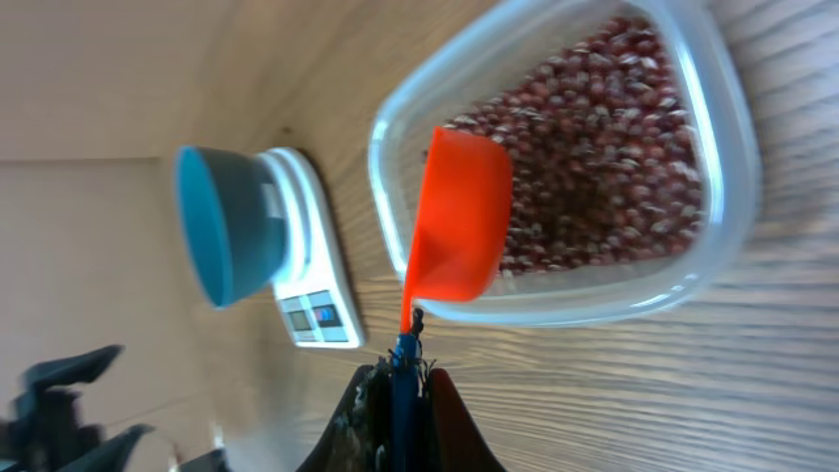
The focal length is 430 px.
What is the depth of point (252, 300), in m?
0.677
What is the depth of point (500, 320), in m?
0.180
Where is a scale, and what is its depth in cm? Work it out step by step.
Location: (312, 295)
Edge pixels: (273, 148), (327, 347)
Span in the image = √((327 − 273)² + (347 − 148)²) = 206 px
Actual span ≈ 21.5 cm
Depth = focal length × actual span / span in the image = 430 × 21.5 / 206 = 44.9 cm
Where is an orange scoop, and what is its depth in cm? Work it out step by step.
Location: (467, 182)
Edge pixels: (447, 300), (477, 136)
Span in the image = √((477 − 447)² + (300 − 136)²) = 167 px
Actual span ≈ 5.8 cm
Depth = focal length × actual span / span in the image = 430 × 5.8 / 167 = 14.9 cm
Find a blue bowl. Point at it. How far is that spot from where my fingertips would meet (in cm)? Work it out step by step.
Where the fingertips would meet: at (414, 390), depth ≈ 9.5 cm
Blue bowl: at (234, 235), depth ≈ 36.9 cm
Forward = object depth − fingertip depth = 36.9 − 9.5 = 27.4 cm
Right of the fingertips ≈ -15.8 cm
Down from the fingertips ≈ -3.4 cm
Straight-line distance = √(forward² + right² + down²) = √(27.4² + (-15.8)² + (-3.4)²) = 31.8 cm
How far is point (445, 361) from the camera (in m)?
0.329
